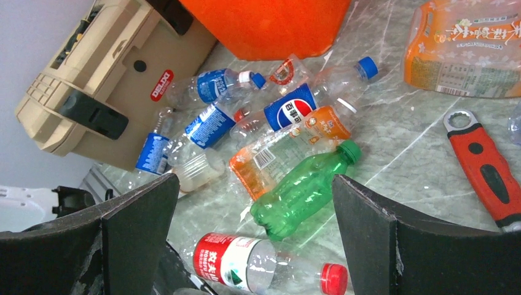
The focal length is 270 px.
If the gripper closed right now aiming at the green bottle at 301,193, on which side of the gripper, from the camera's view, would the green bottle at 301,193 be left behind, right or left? right
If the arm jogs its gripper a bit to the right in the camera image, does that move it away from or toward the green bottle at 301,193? toward
